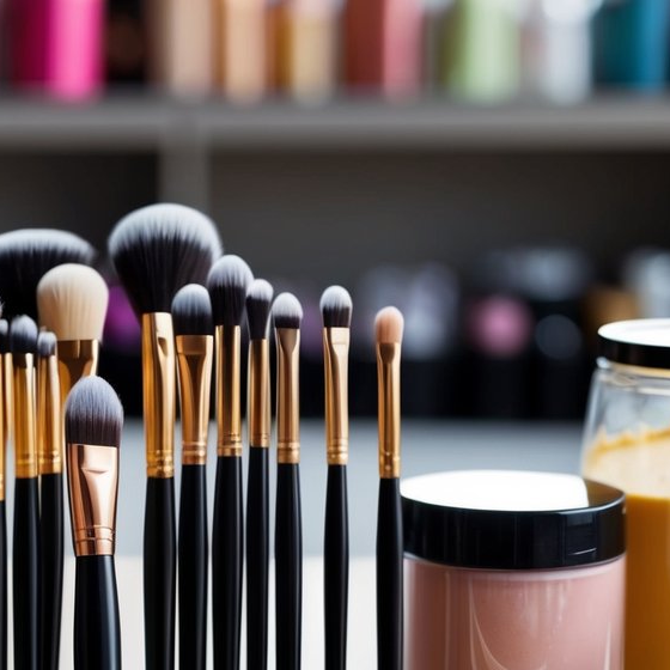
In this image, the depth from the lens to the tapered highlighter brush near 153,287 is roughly 90.3cm.
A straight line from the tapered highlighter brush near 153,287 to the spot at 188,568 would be 9.6cm long.
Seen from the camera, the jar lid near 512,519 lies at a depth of 89.5cm.
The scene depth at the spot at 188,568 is 89.1cm.
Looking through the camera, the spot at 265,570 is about 89.6cm away.
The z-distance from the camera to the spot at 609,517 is 91.4cm.
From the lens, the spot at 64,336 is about 92.2cm away.
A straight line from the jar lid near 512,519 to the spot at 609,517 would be 4.0cm long.
